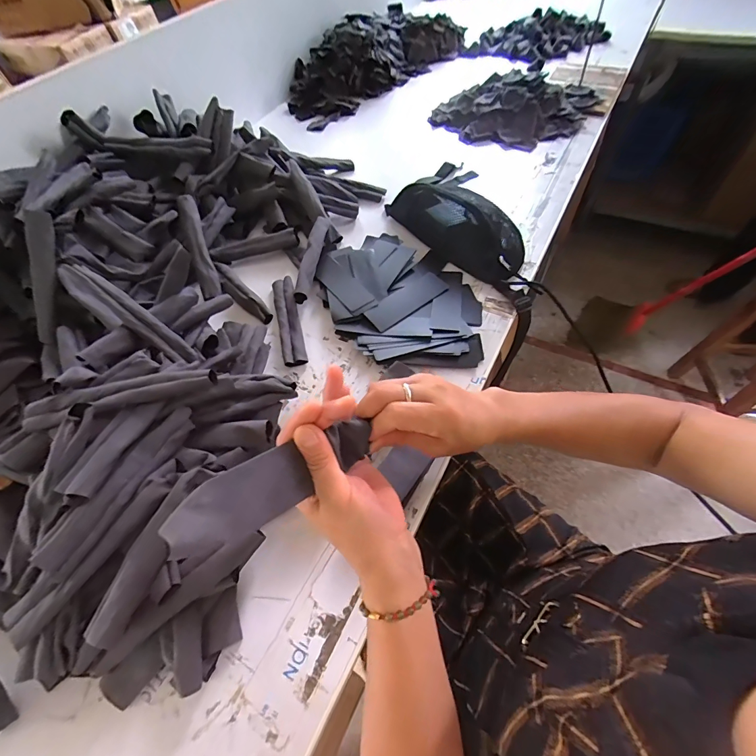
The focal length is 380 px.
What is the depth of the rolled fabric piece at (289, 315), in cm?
60.3
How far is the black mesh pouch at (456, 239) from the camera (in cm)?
67.6
